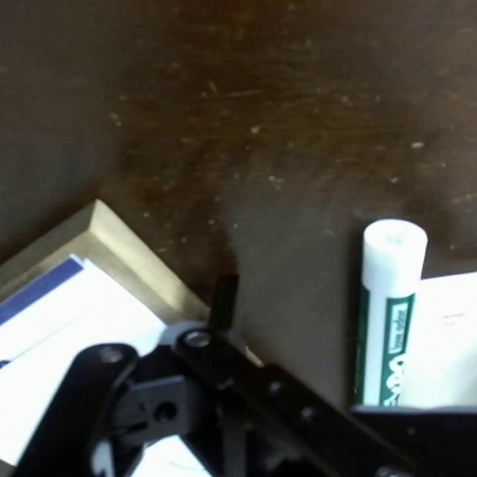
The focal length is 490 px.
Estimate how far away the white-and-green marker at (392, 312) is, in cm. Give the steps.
True size: about 1.7 cm
Edge pixels: (359, 311), (411, 314)
Size in pixels = sqrt((411 - 359)^2 + (314 - 311)^2) = 52 px
Depth = focal length * true size / size in pixels = 490 * 1.7 / 52 = 16.0 cm
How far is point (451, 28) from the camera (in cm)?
13.3
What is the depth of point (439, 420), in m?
0.093
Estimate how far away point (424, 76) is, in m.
0.139
